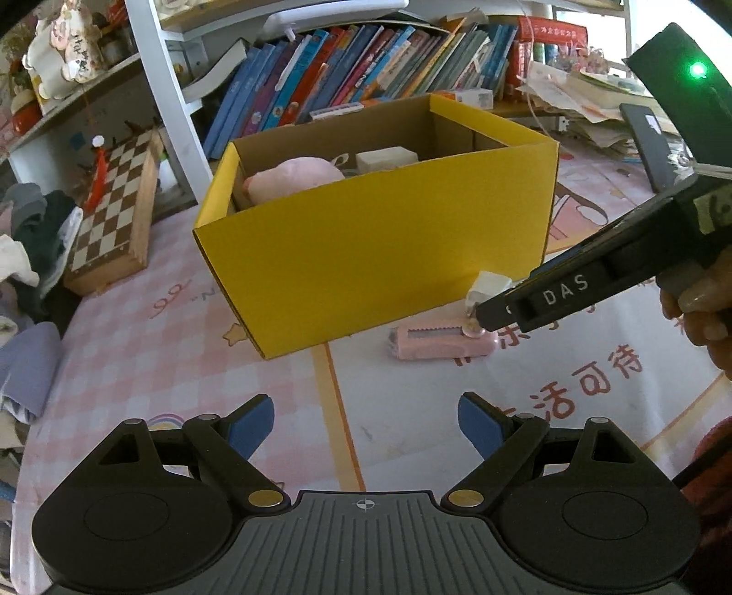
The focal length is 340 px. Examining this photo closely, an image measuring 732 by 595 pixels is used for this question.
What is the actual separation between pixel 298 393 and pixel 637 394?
0.235m

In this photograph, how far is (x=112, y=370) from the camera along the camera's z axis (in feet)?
0.878

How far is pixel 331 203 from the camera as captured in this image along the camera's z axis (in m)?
0.177

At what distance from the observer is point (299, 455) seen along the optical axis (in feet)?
0.631

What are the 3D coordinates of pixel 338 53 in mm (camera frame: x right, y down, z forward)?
(-51, -454, 462)

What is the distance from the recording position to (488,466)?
70mm

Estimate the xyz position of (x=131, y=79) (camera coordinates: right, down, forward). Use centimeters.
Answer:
(-54.8, -54.7, 50.2)

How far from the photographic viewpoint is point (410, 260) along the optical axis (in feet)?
0.715

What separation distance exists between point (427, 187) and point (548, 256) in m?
0.164

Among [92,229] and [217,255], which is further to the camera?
[92,229]

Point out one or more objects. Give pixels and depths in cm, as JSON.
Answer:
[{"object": "cube", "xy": [489, 285], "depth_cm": 22.7}, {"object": "chessboard", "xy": [114, 219], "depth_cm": 37.3}]

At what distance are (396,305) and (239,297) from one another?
108 mm

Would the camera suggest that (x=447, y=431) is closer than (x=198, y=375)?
Yes

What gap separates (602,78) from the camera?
39.4 centimetres

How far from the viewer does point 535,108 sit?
502mm

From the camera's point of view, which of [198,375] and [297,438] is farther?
[198,375]

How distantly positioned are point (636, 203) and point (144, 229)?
67.2cm

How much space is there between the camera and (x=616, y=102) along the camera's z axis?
1.176 feet
